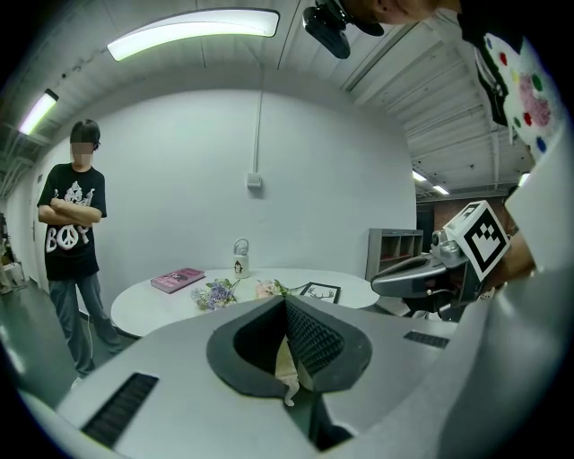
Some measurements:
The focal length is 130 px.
How far is pixel 185,274 from where the picture was taken? Answer: 58.9 cm
Figure out whether pixel 260,138 or pixel 210,297 is nearer the camera. Answer: Pixel 210,297
Let me know the depth of pixel 270,207. Answer: 87.6 cm
At what distance from the camera does pixel 363,245 appear? Answer: 108.0 cm
Find the depth of pixel 383,227. Answer: 114.0 cm
Is distance camera to pixel 377,231 smaller than 50 cm? Answer: No
